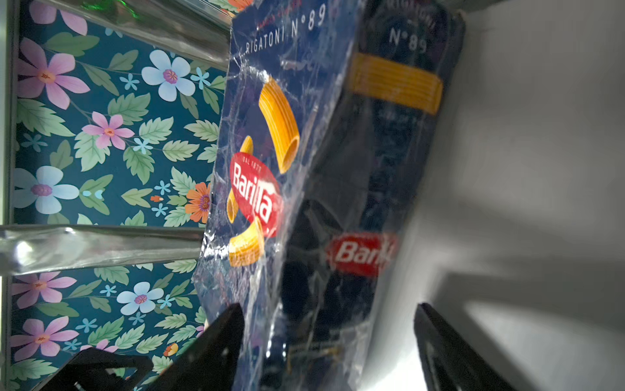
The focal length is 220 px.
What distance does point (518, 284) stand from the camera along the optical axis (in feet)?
0.269

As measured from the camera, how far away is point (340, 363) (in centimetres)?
9.3

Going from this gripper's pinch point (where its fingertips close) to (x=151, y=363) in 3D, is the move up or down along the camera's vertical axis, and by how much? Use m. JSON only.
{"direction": "down", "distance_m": 0.124}

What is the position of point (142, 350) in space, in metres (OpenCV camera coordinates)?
(-0.506, 0.413, 0.596)

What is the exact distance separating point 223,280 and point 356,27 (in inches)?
6.36

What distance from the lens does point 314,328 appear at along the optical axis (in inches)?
3.32

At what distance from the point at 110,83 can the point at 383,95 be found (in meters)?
0.565

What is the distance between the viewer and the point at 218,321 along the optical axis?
79 millimetres

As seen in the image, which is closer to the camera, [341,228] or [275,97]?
[341,228]

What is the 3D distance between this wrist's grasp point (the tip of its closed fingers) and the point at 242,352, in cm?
4.8

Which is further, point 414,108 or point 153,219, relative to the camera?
point 153,219

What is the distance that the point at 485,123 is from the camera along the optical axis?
0.096m

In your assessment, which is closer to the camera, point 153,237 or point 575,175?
point 575,175

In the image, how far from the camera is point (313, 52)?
8.9 centimetres

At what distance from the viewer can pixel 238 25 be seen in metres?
0.160

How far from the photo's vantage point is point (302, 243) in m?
0.079

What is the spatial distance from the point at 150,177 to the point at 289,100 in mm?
549

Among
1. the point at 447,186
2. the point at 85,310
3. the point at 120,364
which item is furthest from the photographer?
the point at 85,310

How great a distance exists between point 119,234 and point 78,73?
1.376 feet

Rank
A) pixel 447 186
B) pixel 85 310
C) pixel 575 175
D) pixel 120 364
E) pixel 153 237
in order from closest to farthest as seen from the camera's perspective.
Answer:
pixel 575 175, pixel 447 186, pixel 153 237, pixel 120 364, pixel 85 310

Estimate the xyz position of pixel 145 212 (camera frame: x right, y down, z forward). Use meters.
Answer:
(-0.427, 0.052, 0.511)

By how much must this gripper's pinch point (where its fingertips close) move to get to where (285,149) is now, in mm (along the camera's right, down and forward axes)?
(-17, -67, 4)

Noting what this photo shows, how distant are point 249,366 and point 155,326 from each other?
2.374 ft

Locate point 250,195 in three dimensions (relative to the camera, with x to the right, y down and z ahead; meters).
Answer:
(-0.045, 0.003, 0.127)

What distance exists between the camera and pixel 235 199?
0.482 ft

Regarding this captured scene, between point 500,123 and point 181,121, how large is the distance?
0.577 m

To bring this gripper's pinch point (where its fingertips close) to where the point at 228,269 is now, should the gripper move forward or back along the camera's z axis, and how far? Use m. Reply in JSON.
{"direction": "forward", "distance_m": 0.057}
